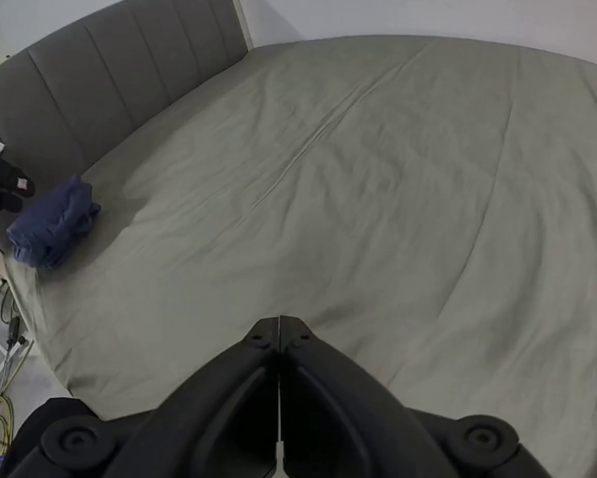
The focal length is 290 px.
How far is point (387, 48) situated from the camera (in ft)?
2.274

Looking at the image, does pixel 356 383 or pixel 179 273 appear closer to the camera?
pixel 356 383

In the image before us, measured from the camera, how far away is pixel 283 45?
0.926 meters

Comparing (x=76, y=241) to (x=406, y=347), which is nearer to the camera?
(x=406, y=347)

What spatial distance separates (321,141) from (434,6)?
2.419 ft

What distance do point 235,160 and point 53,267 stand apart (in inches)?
14.26

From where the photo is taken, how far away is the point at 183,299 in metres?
0.301

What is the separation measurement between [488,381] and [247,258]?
267 millimetres

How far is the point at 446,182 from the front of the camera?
1.087 ft

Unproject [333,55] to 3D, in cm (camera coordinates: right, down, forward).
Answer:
(10.8, -51.7, 72.0)

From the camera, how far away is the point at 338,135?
17.33 inches

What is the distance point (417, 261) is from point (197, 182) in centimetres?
33.9

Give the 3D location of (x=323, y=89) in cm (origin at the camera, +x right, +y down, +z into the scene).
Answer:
(5.9, -31.7, 56.7)

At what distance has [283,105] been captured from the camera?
0.553 meters

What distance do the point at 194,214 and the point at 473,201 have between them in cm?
36.1

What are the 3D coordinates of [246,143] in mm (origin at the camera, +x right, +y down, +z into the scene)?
(-90, -164, 481)

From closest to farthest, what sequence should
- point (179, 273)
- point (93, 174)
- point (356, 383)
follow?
point (356, 383) → point (179, 273) → point (93, 174)

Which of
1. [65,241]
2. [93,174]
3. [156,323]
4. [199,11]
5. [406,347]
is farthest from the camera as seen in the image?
[199,11]

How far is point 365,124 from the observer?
1.461 ft

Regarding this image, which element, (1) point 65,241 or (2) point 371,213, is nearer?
(2) point 371,213

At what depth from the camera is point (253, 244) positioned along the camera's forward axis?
13.13 inches

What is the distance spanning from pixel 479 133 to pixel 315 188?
0.276 metres

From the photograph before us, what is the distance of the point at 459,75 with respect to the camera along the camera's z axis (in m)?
0.511
